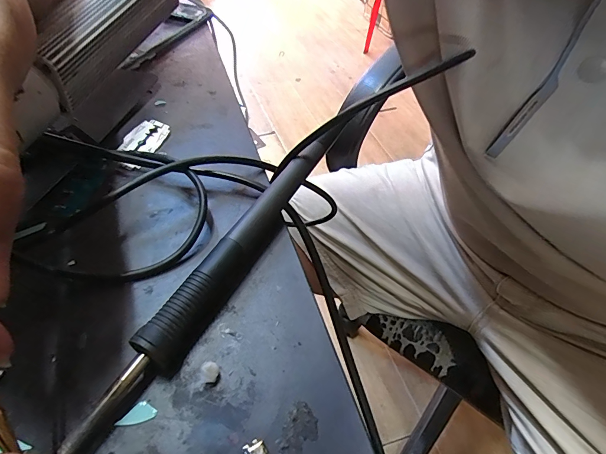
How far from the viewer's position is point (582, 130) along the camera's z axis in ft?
0.69

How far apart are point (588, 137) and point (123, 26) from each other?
0.848 feet

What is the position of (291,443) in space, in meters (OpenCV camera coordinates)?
(-0.004, 0.070, 0.119)

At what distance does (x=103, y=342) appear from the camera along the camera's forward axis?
137 mm

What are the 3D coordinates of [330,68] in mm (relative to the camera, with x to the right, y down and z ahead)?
(128, -790, 1945)

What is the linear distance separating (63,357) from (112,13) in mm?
183

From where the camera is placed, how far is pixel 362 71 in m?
1.95

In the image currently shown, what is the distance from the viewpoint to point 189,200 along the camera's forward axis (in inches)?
7.55

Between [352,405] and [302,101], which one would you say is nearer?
[352,405]

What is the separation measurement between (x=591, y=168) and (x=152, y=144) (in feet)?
0.77

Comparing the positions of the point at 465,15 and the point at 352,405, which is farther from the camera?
the point at 465,15

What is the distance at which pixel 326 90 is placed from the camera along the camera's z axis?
1.82m

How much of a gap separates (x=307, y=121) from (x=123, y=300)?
5.273 ft

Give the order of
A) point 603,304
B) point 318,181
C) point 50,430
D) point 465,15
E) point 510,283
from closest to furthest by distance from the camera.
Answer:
point 50,430
point 465,15
point 603,304
point 510,283
point 318,181

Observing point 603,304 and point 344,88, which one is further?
point 344,88

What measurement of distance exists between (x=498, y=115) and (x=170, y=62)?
23.5 centimetres

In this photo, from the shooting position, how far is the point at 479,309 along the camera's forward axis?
0.41m

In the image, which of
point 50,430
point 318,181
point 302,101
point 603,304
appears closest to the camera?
point 50,430

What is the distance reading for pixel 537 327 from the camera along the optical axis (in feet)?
1.20

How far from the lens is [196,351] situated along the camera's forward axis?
138 millimetres

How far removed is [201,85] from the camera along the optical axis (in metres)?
0.27

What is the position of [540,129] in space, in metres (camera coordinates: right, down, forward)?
(0.125, -0.051, 0.215)

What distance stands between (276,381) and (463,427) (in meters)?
0.91
